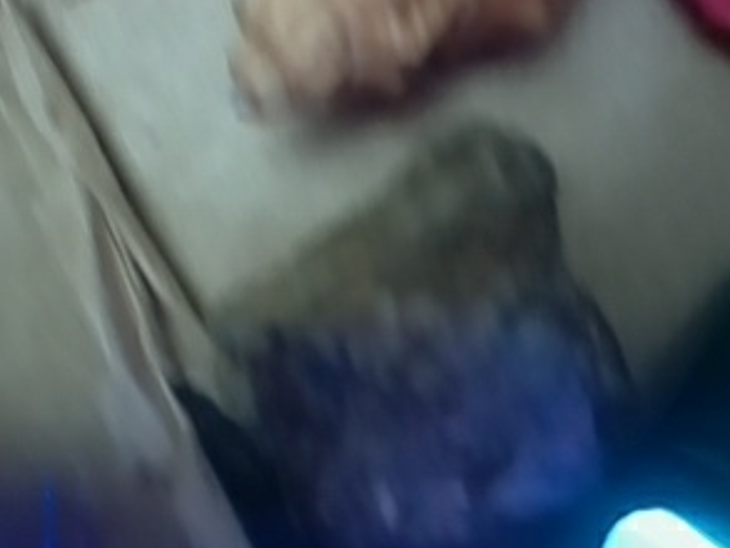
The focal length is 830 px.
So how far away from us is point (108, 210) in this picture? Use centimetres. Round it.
Around 8 centimetres.
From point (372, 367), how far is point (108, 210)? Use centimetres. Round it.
~3 centimetres
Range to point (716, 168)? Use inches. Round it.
Estimated at 3 inches.
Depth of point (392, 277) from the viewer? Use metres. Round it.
Looks like 0.06 metres.
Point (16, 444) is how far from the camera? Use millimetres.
88 millimetres from the camera.
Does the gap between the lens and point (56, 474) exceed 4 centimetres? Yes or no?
yes
